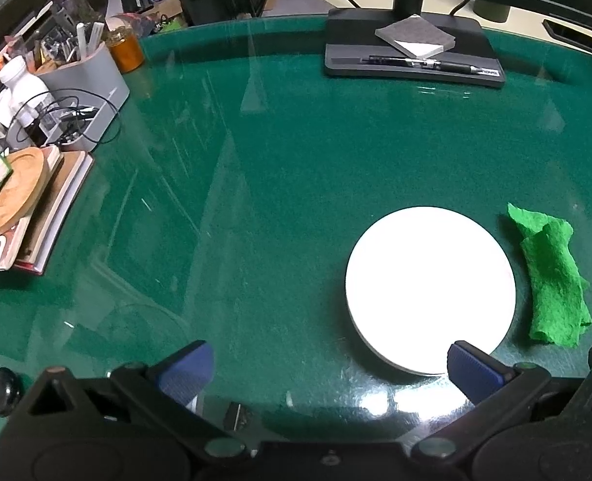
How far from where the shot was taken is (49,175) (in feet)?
1.037

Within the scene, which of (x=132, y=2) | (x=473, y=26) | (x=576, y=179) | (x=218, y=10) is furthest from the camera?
(x=218, y=10)

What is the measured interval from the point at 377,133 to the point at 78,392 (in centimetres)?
33.0

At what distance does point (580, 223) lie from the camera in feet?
0.877

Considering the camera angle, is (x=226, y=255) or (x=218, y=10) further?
(x=218, y=10)

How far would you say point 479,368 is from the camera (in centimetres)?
10.3

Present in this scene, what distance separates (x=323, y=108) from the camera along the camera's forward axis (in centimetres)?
36.4

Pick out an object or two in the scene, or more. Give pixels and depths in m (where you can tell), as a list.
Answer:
- green glass worktop (277, 193)
- bowl (431, 291): 0.202 m

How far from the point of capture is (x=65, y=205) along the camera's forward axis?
1.105 ft

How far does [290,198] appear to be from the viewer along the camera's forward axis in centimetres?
31.3

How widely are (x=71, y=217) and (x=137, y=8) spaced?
5.231 feet

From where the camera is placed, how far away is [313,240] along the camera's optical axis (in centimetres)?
29.1

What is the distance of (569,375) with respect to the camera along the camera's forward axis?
0.207 meters

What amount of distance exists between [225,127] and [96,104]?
18.5 centimetres

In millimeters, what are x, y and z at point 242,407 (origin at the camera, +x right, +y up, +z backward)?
(-40, -117, -235)

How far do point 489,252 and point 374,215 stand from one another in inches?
4.27

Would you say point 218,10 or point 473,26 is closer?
point 473,26

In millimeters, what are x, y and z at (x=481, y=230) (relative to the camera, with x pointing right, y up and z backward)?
(121, 8, -216)
